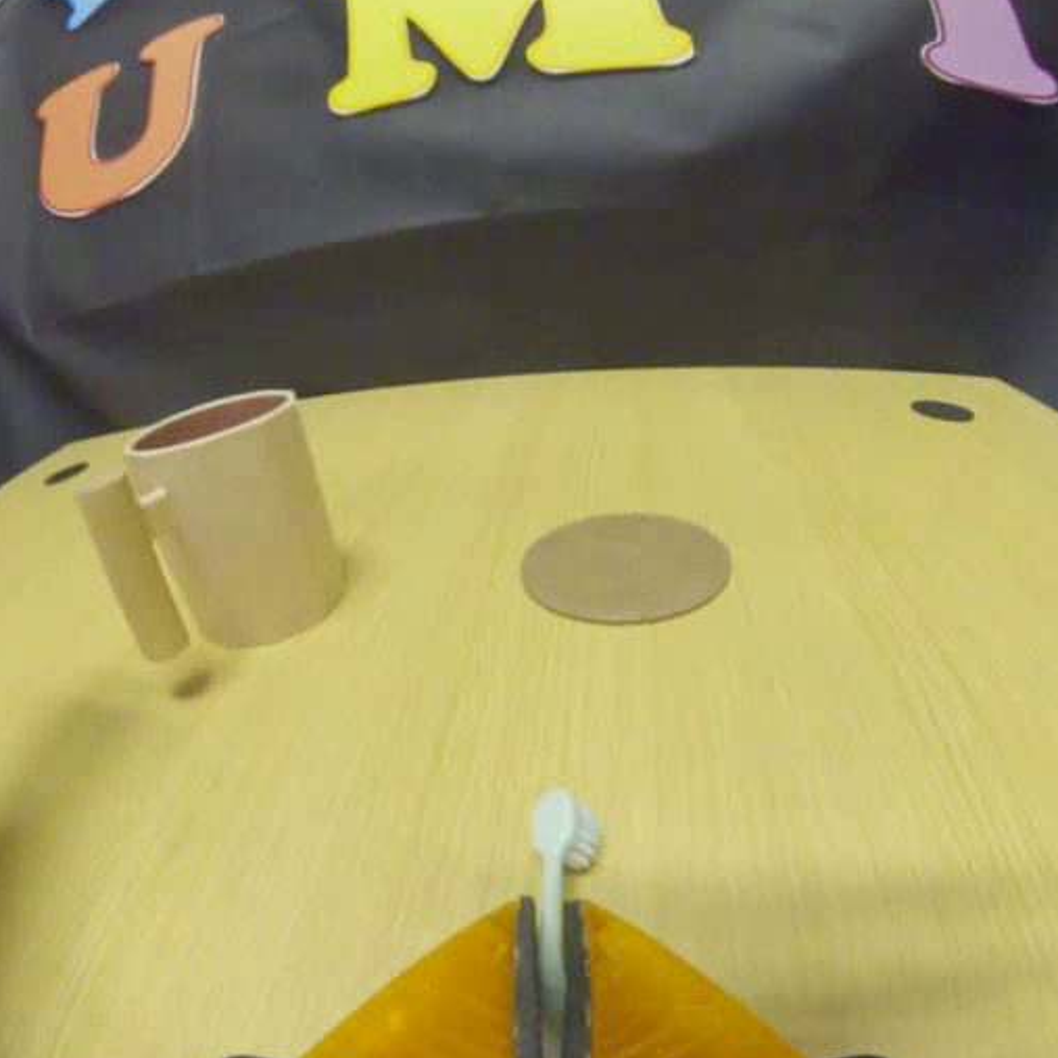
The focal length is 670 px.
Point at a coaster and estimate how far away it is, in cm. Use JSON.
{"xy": [624, 568], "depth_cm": 29.7}
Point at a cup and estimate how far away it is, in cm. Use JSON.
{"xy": [234, 520], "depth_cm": 23.6}
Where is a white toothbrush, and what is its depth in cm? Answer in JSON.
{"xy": [558, 844], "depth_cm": 16.3}
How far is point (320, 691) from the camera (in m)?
0.241
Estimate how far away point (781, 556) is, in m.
0.297
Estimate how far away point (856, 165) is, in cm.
43.5
